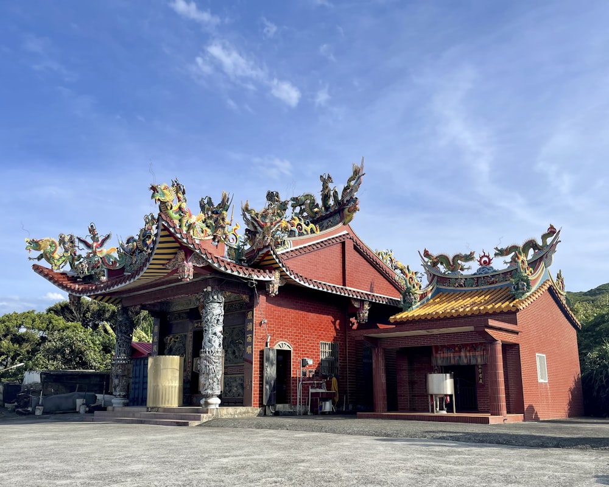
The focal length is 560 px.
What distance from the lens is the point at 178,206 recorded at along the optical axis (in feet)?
45.9

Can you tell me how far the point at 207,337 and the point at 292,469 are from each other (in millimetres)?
9003

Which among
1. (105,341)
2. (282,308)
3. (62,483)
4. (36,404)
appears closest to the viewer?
(62,483)

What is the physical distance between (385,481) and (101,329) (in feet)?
98.2

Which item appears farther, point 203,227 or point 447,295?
point 447,295

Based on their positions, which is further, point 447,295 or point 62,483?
point 447,295

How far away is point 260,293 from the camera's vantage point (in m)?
16.0

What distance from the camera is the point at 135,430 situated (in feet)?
38.9

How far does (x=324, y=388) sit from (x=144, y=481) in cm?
1203

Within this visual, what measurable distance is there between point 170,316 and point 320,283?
5856 mm

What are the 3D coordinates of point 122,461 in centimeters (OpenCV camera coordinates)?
(-226, 270, 691)

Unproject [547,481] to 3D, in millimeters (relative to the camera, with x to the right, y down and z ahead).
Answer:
(2288, 2248, 5254)

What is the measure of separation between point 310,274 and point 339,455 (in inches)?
424

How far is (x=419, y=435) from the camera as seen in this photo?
31.9ft

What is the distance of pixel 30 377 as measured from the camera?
22.3 meters

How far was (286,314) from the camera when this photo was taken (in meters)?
16.8

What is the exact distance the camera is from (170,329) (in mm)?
19438

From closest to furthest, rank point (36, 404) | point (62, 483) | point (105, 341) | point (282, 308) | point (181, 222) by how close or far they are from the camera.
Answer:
1. point (62, 483)
2. point (181, 222)
3. point (282, 308)
4. point (36, 404)
5. point (105, 341)

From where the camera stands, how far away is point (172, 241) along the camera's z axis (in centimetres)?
1375

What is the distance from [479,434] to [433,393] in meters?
4.65

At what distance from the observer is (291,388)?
16453mm

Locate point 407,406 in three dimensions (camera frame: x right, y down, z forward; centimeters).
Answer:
(317, 501, 1714)

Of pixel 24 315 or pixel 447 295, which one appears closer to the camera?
pixel 447 295
